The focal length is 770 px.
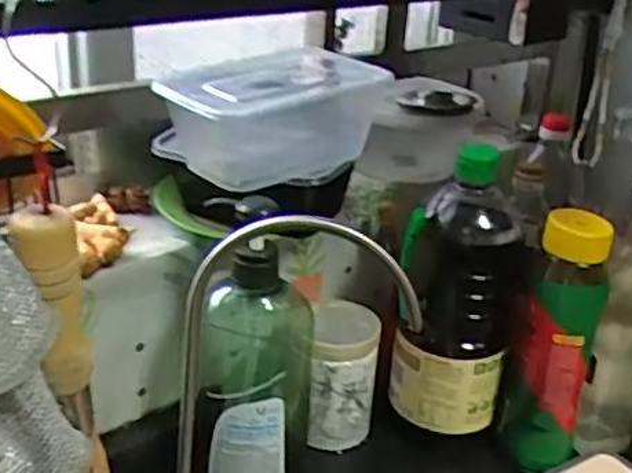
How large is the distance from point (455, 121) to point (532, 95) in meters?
0.27

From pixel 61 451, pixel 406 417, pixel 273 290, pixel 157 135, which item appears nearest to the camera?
pixel 61 451

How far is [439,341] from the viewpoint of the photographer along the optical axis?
27.47 inches

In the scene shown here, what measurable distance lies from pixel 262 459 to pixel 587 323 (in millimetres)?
295

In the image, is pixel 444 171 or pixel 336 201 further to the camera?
pixel 444 171

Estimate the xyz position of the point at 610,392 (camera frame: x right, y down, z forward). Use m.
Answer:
(0.292, 0.155, 0.774)

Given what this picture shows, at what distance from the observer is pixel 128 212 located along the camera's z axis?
27.28 inches

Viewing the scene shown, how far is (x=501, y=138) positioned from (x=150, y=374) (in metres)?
0.56

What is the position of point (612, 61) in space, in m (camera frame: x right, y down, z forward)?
(0.220, -0.130, 0.580)

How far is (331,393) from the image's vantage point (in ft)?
2.35

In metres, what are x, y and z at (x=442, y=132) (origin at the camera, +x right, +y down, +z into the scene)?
(0.128, -0.106, 0.785)

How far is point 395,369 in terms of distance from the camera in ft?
2.45

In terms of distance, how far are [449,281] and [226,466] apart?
0.810 ft

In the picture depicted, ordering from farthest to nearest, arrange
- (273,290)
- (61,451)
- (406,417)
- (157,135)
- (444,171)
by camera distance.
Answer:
(444,171), (406,417), (157,135), (273,290), (61,451)

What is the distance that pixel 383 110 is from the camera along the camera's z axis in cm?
77.2

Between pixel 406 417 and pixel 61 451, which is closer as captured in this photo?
pixel 61 451

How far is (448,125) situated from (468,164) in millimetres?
128

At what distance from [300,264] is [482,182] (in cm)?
19.8

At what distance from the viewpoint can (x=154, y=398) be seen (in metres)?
0.68

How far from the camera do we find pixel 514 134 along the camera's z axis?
38.92 inches

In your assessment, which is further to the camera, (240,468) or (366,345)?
(366,345)

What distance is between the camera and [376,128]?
2.568 feet

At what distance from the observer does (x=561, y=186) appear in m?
0.85
